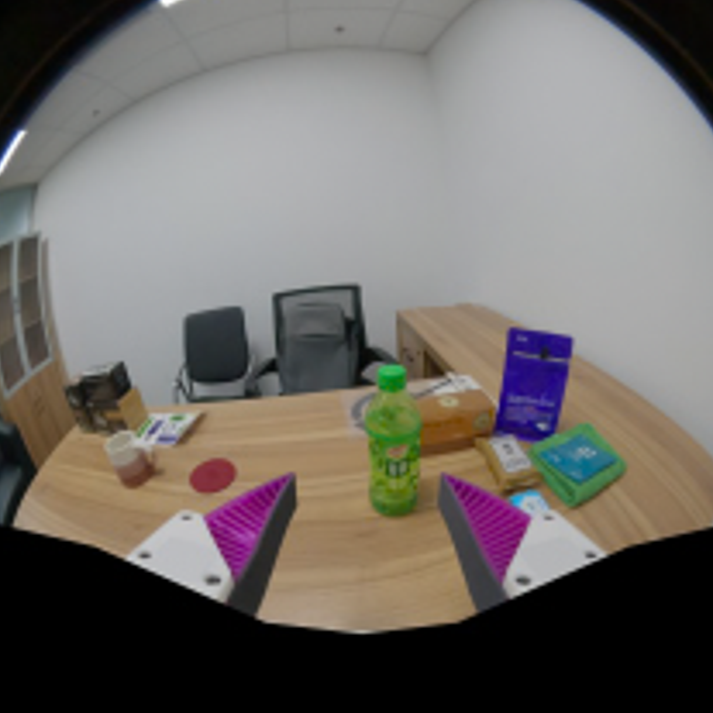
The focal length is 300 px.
depth of point (125, 494)	14.7 inches
point (370, 194) depth	58.0 inches
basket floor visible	No
the wooden table at pixel (322, 563) distance to camera	11.6 inches
